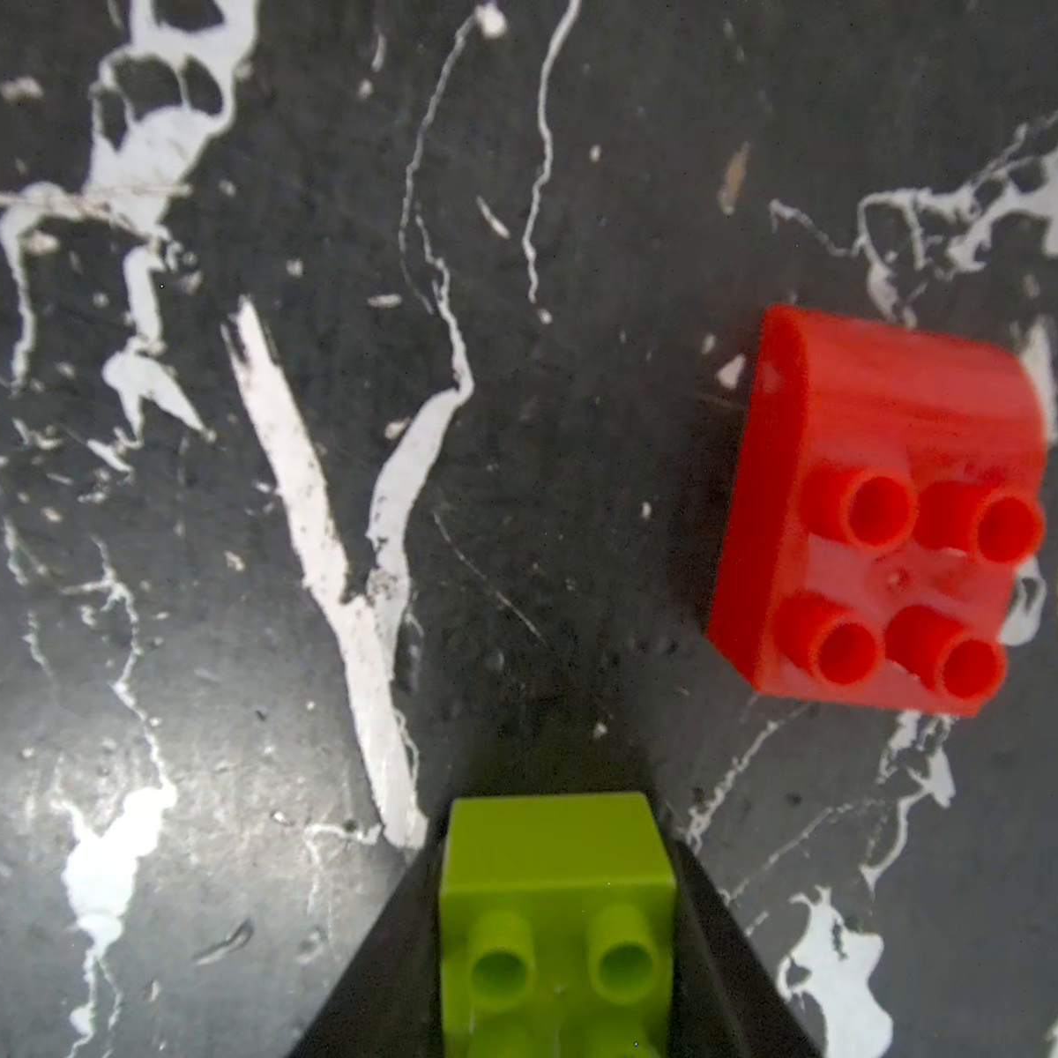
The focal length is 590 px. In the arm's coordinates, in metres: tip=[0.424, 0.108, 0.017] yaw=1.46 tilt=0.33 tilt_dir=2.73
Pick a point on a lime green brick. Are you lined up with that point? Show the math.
Lime green brick: at (555, 868)
Spot straight below the gripper: (561, 876)
Error right in the picture: about -0.002 m
Error up in the picture: about 0.013 m
Picture right, in the arm's axes = (cos(yaw), sin(yaw)) = (cos(1.46), sin(1.46)) = (0.111, 0.994)
Picture up, in the arm's axes = (-sin(yaw), cos(yaw)) = (-0.994, 0.111)
Move = error right * picture right + error up * picture up = -0.002 * (0.111, 0.994) + 0.013 * (-0.994, 0.111) = (-0.013, -0.001) m
Goal = tip + move = (0.424, 0.108) + (-0.013, -0.001) = (0.411, 0.107) m
Length of the move = sqrt((-0.013)^2 + (-0.001)^2) = 0.013 m
Lined up (within 0.02 m)? 0.013 < 0.02, so yes
